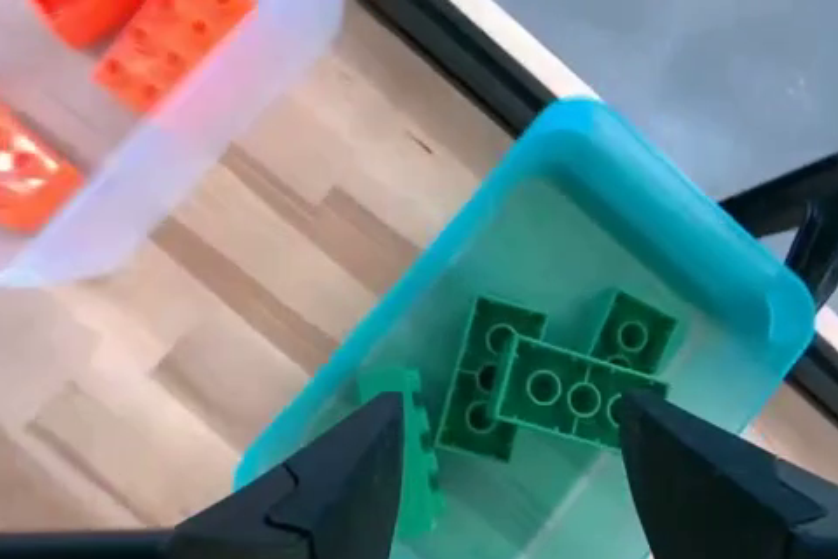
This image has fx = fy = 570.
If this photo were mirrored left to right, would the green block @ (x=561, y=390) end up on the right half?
no
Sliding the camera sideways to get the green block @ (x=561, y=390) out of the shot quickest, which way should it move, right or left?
left
